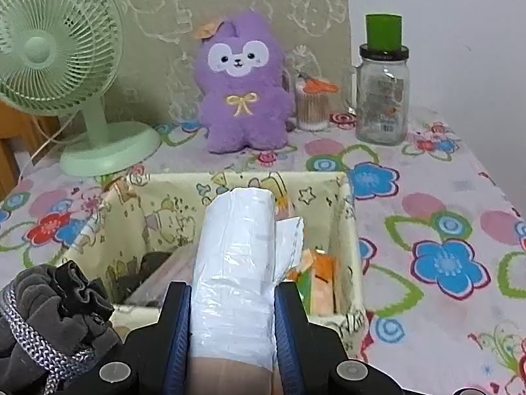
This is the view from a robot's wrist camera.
Question: Test: the purple plush toy width greater than 3.3 inches? (Y/N)
Answer: Y

Question: Please identify which of the green fan and the purple plush toy is nearest the camera.
Answer: The green fan is nearer.

